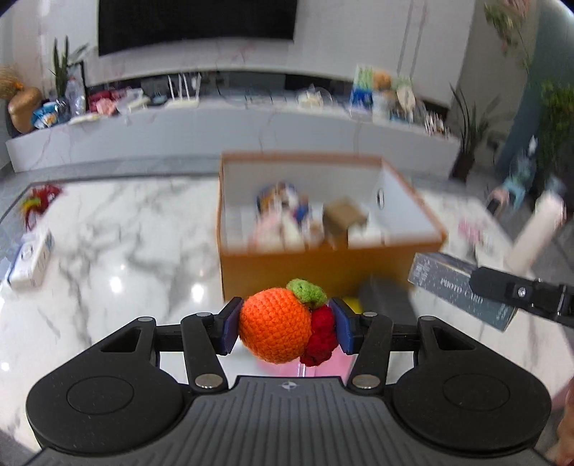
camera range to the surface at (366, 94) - 147cm
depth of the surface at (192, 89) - 134cm
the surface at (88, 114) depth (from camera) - 123cm
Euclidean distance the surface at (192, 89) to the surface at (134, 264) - 138cm
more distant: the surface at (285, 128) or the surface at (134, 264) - the surface at (285, 128)
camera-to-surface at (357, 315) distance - 11cm
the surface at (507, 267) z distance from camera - 45cm
